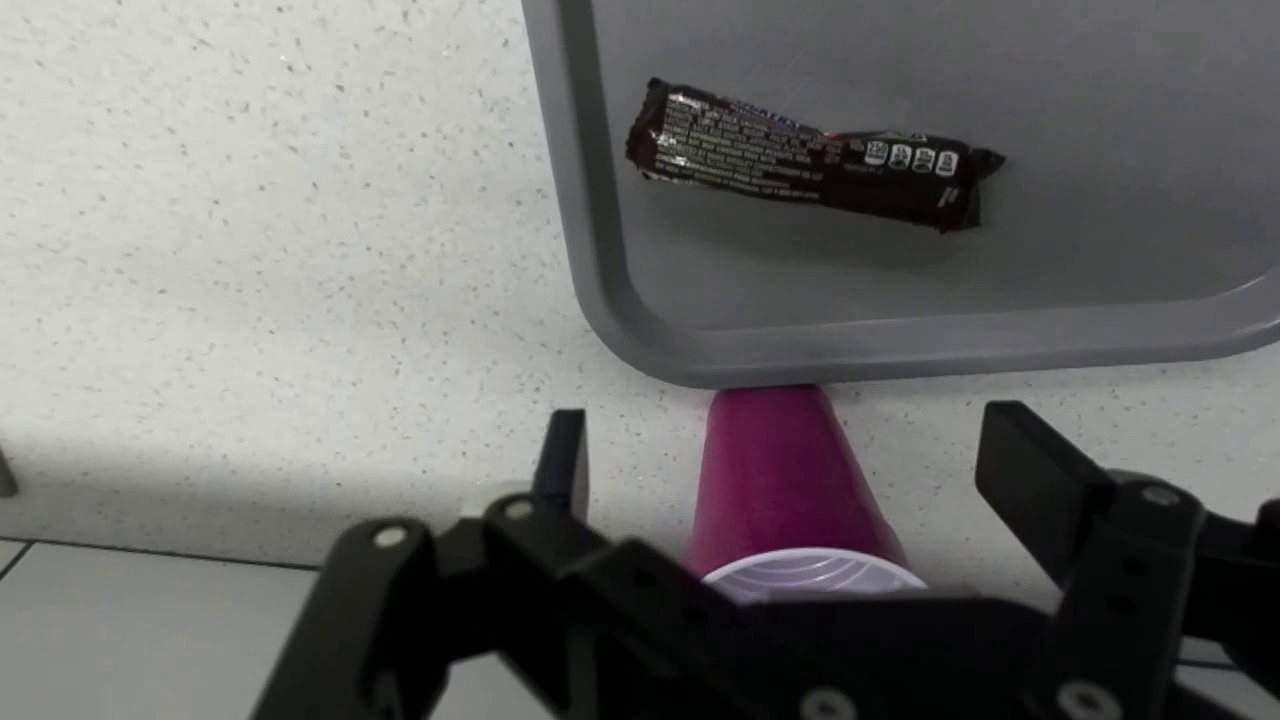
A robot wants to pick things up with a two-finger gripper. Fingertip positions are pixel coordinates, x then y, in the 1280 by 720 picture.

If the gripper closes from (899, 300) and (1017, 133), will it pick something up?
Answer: No

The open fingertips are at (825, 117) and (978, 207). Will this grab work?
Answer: No

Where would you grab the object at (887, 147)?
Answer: [[794, 212], [830, 84]]

